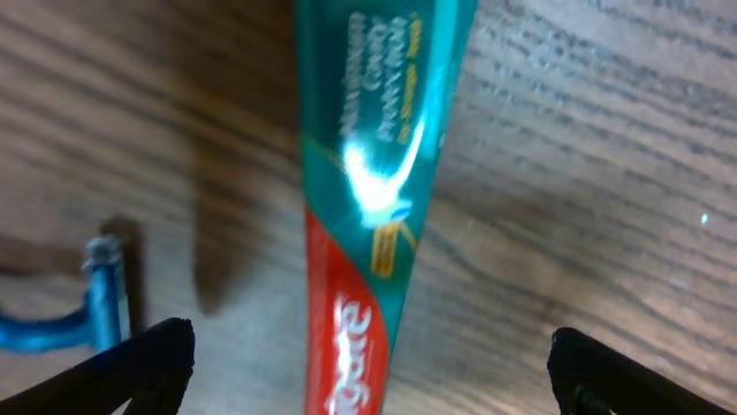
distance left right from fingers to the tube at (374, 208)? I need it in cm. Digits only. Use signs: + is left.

-0.2

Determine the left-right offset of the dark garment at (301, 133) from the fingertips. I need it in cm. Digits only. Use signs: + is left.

Can't see any dark garment

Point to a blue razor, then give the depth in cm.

(65, 322), 9.1 centimeters

